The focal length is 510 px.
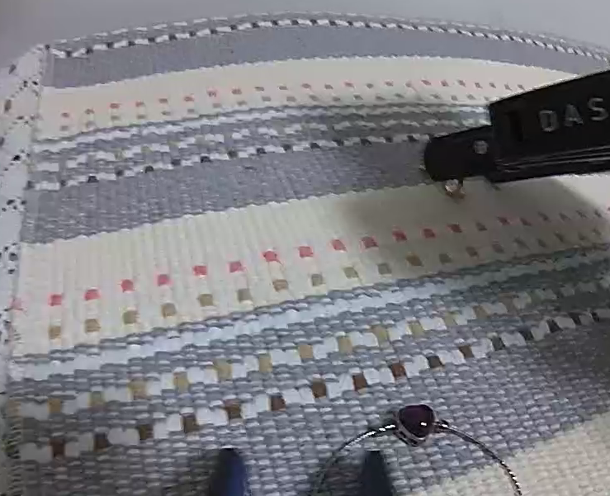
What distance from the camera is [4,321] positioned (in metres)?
0.151

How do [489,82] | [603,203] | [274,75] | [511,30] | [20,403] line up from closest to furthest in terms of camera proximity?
[20,403] → [603,203] → [274,75] → [489,82] → [511,30]

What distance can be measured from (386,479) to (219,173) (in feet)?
0.494

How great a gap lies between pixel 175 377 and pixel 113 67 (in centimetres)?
20.7

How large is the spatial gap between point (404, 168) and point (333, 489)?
0.503ft

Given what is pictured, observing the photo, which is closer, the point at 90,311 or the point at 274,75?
the point at 90,311

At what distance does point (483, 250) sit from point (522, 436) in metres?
0.081

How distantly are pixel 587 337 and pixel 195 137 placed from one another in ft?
0.620

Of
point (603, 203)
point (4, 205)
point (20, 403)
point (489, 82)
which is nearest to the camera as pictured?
point (20, 403)

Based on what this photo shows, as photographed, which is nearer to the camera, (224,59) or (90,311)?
(90,311)

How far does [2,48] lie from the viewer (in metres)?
0.292

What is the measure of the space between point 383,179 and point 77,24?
9.46 inches

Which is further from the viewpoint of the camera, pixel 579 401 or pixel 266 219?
pixel 266 219

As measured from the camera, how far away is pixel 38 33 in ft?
0.970

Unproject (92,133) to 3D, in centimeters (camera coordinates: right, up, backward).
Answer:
(-10.1, 5.8, -22.6)

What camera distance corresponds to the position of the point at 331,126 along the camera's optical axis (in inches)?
9.86

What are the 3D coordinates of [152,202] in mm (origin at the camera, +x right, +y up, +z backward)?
(-61, 19, -199)

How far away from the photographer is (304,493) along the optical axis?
121mm

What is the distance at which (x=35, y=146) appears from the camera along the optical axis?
218 mm

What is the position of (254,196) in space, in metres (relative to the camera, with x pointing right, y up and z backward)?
(-0.020, 0.021, -0.206)

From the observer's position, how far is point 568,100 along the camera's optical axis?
11.6 cm

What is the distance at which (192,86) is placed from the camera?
26.4 centimetres

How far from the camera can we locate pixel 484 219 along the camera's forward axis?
210 millimetres
